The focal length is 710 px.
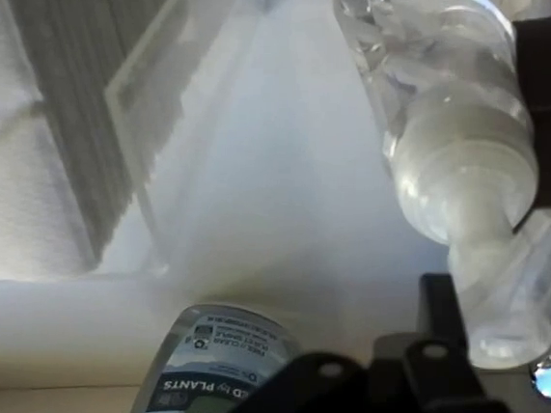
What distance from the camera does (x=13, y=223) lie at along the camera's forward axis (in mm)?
157

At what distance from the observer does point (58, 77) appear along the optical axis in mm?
149

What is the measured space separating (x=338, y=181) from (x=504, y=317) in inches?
8.26

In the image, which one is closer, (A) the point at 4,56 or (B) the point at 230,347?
(A) the point at 4,56

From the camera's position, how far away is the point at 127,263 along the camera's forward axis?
0.175 meters

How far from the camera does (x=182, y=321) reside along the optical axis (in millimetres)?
413

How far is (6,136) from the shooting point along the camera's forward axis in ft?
0.479

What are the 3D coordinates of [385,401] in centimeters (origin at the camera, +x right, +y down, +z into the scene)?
(1.9, 3.3, 11.7)

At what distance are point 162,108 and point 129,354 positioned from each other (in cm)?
28.1

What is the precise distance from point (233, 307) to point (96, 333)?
8.9cm

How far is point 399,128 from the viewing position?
21.2 cm

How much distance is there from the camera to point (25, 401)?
0.476 m

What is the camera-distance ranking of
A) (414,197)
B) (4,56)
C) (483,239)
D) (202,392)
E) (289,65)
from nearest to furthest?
(4,56)
(483,239)
(414,197)
(289,65)
(202,392)

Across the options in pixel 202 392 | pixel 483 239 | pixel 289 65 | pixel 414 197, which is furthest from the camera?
pixel 202 392

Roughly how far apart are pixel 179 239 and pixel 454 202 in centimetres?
23.4

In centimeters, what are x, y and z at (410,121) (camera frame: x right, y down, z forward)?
(4.0, -2.5, 20.9)

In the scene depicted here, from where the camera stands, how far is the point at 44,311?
440 millimetres

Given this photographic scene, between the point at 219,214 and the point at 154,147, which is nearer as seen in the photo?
the point at 154,147

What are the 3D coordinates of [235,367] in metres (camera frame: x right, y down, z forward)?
(-0.021, 0.086, 0.380)

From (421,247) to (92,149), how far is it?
24.6 centimetres

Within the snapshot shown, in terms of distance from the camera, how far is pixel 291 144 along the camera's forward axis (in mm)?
351

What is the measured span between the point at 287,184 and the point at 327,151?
0.097ft

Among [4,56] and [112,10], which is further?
[112,10]
